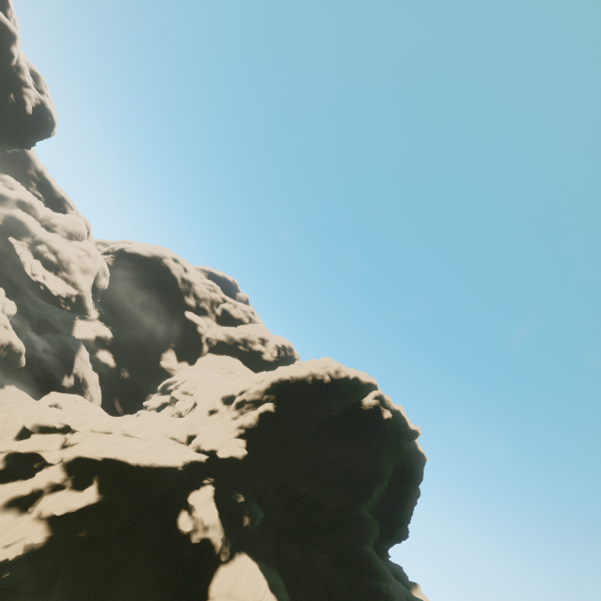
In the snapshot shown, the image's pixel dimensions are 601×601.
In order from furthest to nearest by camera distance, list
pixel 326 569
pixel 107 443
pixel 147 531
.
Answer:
pixel 326 569 → pixel 107 443 → pixel 147 531

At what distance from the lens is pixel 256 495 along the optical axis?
33.8 metres

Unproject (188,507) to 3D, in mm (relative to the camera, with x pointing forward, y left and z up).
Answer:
(27453, 10252, -18917)

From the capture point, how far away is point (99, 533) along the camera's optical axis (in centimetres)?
2288

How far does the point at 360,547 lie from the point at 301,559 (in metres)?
10.7

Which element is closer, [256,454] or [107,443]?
[107,443]

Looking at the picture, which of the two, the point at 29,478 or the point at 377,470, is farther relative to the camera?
the point at 377,470

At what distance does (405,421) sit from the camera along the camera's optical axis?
1735 inches

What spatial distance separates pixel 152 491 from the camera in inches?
1042

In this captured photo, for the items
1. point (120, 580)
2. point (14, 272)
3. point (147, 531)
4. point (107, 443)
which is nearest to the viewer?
point (120, 580)

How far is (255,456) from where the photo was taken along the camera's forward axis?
34.5 m

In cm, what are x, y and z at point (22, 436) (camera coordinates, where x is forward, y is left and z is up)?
(3125, 2896, -1411)

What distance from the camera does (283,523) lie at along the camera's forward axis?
113 feet

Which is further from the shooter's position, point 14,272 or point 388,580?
point 14,272

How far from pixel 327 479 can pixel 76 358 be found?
2450 inches

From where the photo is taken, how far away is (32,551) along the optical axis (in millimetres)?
20906

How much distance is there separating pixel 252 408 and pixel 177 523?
14.0 meters

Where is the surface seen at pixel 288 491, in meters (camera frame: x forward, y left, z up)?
(37.56, 1.47, -23.89)

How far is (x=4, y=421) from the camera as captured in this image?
3328cm

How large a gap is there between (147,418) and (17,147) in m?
52.9

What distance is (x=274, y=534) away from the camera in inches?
1288

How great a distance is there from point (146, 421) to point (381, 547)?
39.5 metres

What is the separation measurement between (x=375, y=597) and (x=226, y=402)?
28.0 metres
